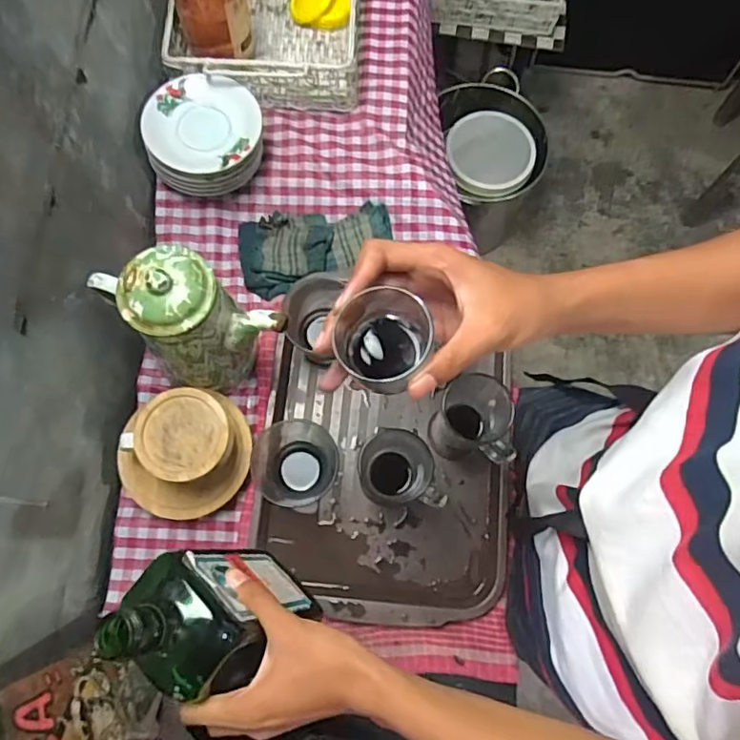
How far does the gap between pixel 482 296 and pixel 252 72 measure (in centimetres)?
56.7

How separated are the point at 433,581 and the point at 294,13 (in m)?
0.832

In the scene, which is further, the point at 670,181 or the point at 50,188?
the point at 670,181

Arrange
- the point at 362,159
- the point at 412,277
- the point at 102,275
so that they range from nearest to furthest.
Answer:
the point at 412,277, the point at 102,275, the point at 362,159

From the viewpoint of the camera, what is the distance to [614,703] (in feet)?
1.449

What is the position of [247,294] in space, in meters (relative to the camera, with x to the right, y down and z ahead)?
(-0.168, -0.104, 0.766)

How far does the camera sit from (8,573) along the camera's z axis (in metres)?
0.494

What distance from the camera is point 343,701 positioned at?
369mm

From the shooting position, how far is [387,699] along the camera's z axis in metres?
0.362

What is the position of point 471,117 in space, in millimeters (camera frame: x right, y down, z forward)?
(251, -624, 1384)

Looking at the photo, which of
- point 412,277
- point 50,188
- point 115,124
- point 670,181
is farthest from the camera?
point 670,181

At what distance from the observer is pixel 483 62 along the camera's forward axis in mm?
1730

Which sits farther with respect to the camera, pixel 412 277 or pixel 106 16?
pixel 106 16

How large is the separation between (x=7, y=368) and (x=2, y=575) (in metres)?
0.180

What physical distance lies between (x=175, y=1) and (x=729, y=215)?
1698mm

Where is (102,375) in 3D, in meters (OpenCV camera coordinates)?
(-0.317, 0.006, 0.662)

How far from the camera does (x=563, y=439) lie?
552 mm

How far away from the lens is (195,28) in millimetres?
757

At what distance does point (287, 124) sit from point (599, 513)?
0.679 m

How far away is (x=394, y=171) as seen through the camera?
0.784 meters

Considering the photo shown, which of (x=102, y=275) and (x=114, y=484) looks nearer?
(x=102, y=275)

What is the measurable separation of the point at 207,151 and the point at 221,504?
0.447 m

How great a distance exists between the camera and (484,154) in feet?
4.744
